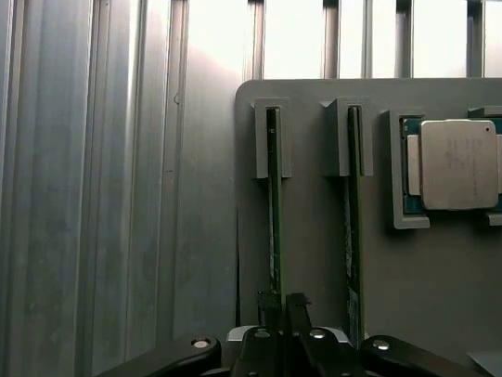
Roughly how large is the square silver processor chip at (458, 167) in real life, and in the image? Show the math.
Actual span ≈ 4.2 cm
Opposite edges: (458, 120), (458, 209)
Apparent span = 209 - 120 = 89 px
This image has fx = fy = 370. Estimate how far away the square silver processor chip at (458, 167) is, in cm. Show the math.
Distance = focal length × actual span / apparent span = 370 × 4.2 / 89 = 17.5 cm
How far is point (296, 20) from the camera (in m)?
0.193
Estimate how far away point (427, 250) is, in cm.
18.3
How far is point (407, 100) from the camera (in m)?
0.186
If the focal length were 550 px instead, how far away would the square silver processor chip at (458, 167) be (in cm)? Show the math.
Distance = focal length × actual span / apparent span = 550 × 4.2 / 89 = 26.0 cm
